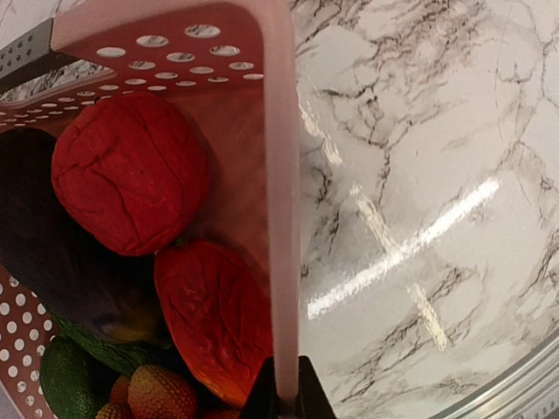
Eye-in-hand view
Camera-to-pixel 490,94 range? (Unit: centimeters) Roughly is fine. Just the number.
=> 13
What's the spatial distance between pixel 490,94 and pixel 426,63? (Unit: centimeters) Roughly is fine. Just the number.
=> 4
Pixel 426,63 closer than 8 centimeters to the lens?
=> No.
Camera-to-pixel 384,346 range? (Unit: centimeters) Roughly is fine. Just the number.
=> 17
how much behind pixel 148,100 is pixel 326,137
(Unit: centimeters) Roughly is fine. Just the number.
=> 5
